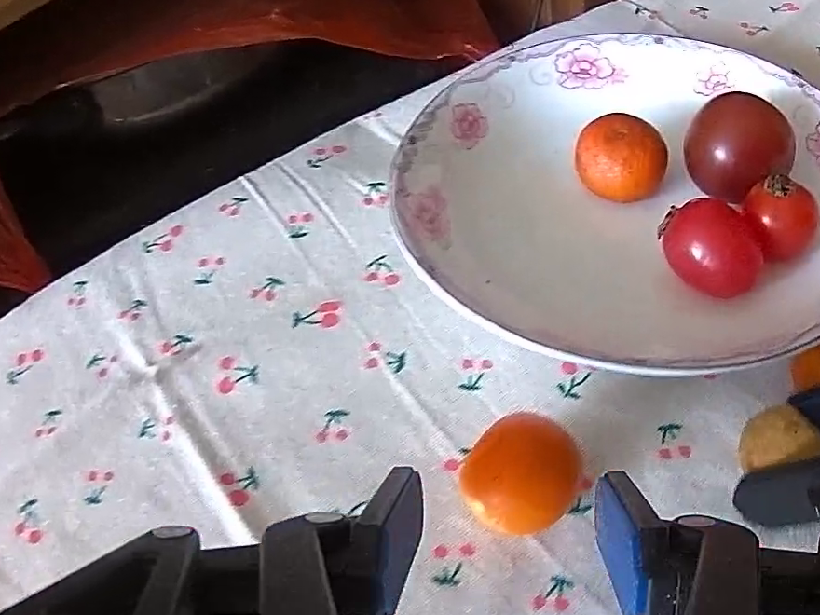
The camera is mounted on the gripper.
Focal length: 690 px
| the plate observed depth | 239 mm |
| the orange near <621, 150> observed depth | 241 mm |
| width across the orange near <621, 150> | 34 mm |
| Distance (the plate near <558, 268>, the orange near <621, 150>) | 49 mm |
